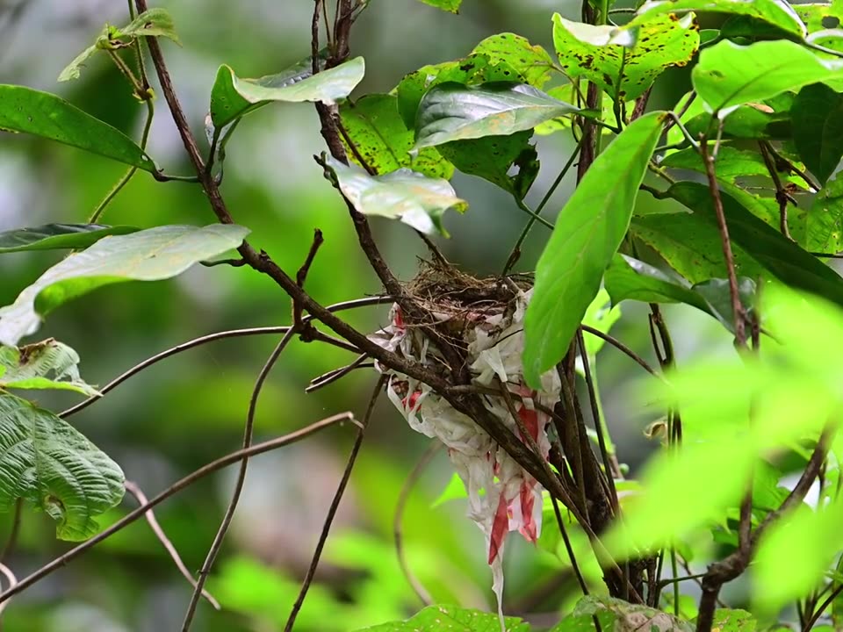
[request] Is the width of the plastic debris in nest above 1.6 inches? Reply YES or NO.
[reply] YES.
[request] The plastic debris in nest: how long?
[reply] The length of the plastic debris in nest is about 7.0 inches.
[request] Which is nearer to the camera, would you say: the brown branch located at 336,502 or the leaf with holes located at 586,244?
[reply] Between the brown branch located at 336,502 and the leaf with holes located at 586,244, the one more in the foreground is the leaf with holes.
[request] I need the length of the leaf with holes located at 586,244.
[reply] The length of the leaf with holes located at 586,244 is about 5.0 inches.
